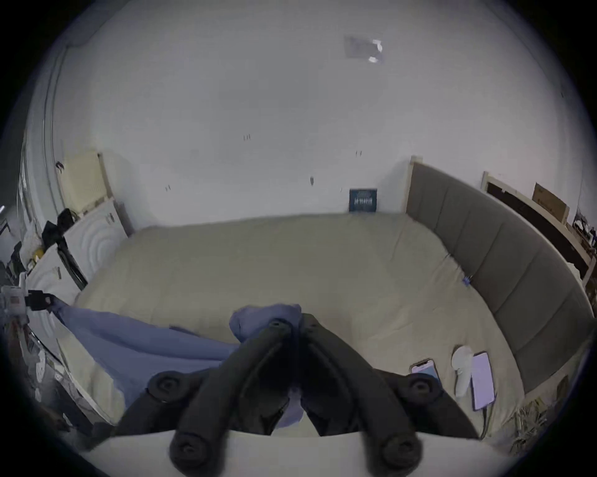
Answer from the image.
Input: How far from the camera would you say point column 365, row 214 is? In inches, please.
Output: Maybe 38.3 inches.
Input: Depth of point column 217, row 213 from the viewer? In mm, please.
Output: It's roughly 1083 millimetres from the lens.
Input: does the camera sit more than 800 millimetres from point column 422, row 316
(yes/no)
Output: no
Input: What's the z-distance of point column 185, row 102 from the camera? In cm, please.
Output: It's roughly 68.8 centimetres from the lens.
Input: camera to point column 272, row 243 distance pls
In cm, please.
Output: It's 79.1 centimetres away.
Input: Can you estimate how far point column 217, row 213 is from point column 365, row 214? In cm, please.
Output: Estimated: 92.9 centimetres.
